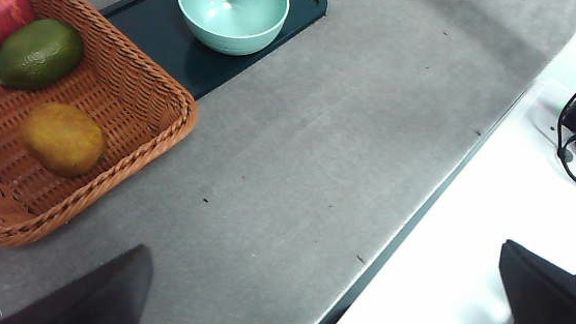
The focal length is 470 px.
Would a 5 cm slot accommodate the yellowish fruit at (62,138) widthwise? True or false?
false
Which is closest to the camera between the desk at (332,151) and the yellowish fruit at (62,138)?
It's the yellowish fruit.
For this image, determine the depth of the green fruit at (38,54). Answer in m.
It's about 0.439 m away.
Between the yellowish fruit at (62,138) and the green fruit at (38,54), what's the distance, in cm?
My estimate is 9.8 cm.
